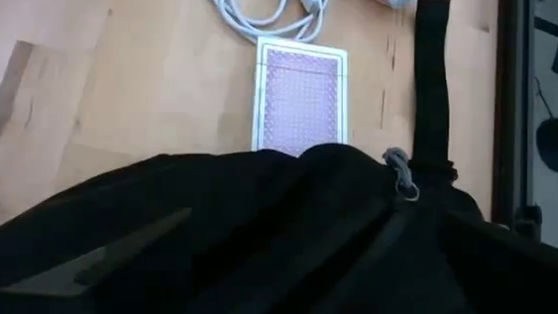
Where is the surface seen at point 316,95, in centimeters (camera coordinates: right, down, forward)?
(2.8, -4.6, 24.3)

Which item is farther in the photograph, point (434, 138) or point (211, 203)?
point (434, 138)

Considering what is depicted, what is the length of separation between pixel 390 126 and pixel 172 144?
16.2cm

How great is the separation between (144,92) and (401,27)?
21.4 centimetres

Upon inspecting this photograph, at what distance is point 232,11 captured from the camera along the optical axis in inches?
9.42

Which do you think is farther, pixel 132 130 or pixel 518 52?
pixel 518 52

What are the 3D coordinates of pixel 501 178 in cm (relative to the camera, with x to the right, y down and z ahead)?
(18.3, 1.8, 25.8)

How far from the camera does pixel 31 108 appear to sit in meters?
0.20

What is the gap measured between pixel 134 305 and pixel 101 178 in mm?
144

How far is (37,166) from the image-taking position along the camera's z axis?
7.66 inches

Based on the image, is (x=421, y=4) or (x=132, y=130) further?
(x=421, y=4)

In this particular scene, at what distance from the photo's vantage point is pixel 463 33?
28.8cm

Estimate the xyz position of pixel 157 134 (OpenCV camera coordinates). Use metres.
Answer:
(-0.079, -0.015, 0.213)

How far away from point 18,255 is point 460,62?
33.6 cm

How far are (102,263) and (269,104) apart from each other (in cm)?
18.0

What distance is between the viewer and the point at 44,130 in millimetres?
199

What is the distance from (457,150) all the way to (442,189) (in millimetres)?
44

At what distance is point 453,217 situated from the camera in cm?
9.8

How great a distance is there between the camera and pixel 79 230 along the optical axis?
160mm

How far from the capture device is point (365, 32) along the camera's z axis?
26.5cm

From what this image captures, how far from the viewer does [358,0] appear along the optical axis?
0.27 meters
